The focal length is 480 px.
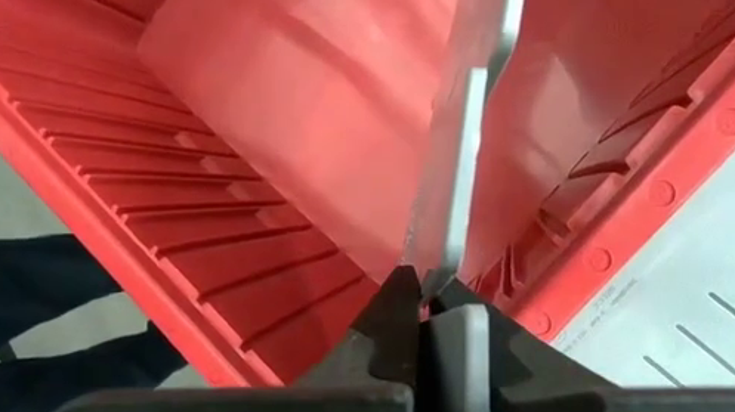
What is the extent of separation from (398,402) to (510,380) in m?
0.030

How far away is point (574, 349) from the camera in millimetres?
362

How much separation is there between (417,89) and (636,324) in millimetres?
236

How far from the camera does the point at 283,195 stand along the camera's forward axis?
358 mm

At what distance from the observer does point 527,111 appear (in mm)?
327

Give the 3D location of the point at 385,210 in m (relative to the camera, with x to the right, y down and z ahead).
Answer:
(0.013, 0.003, 0.335)

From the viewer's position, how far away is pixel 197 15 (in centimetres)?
38.0

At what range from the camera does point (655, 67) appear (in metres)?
0.302

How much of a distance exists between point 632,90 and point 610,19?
0.164 ft

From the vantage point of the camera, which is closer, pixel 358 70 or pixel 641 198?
pixel 641 198

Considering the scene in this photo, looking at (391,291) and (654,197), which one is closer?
(391,291)

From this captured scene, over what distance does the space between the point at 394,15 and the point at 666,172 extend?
0.227 metres

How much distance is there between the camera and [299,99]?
0.354 metres

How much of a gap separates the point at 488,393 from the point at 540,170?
0.287 metres

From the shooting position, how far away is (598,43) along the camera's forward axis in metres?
0.314

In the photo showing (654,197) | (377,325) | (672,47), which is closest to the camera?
(377,325)

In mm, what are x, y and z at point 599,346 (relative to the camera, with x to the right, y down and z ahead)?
(175, 106, 357)

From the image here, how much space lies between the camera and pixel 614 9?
311 mm

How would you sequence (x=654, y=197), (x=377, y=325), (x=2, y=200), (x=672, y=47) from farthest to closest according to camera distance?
1. (x=2, y=200)
2. (x=672, y=47)
3. (x=654, y=197)
4. (x=377, y=325)

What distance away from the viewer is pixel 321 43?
0.349 m

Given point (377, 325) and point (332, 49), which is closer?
point (377, 325)

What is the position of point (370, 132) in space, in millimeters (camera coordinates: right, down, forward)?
(2, -52, 338)
